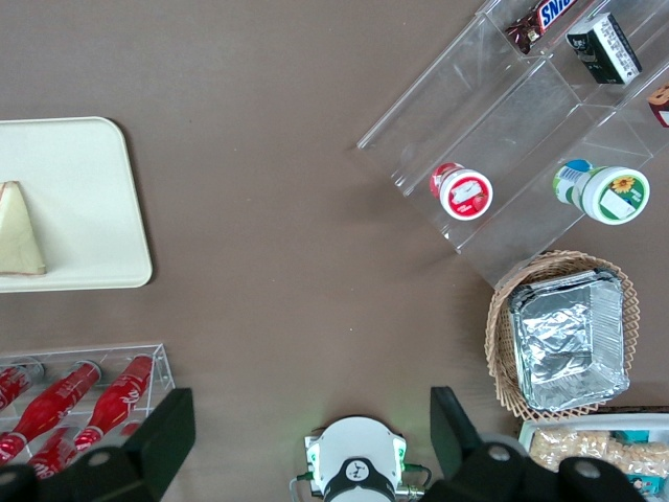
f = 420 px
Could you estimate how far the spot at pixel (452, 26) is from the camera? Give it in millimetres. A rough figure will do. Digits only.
540
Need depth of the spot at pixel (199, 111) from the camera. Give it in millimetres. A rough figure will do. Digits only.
572
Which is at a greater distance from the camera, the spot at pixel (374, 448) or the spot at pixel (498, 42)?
spot at pixel (374, 448)
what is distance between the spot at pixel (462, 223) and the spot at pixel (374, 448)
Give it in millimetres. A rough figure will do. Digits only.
414
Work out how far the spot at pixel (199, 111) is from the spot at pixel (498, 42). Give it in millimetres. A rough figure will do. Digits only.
407
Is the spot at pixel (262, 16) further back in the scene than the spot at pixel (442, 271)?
No.
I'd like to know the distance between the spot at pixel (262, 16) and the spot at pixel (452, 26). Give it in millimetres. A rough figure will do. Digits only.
244
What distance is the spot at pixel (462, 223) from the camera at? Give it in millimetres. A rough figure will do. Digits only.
599
